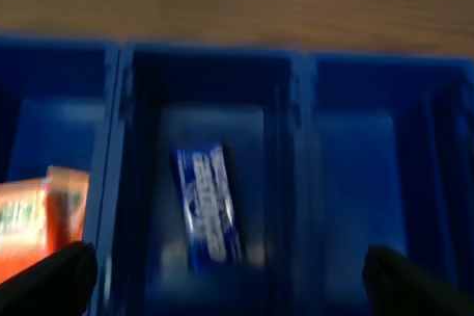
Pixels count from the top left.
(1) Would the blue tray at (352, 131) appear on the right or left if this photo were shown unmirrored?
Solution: right
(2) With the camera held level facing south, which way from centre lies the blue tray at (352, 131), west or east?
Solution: west
